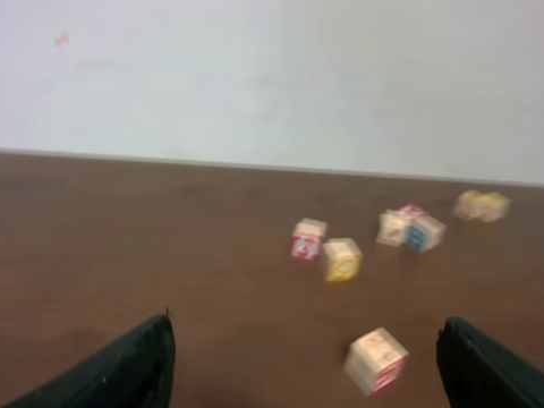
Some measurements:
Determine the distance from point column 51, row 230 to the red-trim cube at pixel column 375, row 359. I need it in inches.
Approx. 14.2 in

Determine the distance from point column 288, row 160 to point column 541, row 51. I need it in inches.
Approx. 18.3 in

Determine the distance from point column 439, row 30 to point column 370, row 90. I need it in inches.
Approx. 5.4 in

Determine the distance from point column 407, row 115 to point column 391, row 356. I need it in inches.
Approx. 17.6 in

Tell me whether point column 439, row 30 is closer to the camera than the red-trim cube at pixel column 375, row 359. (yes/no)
No

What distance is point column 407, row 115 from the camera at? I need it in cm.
Approx. 60.3 cm

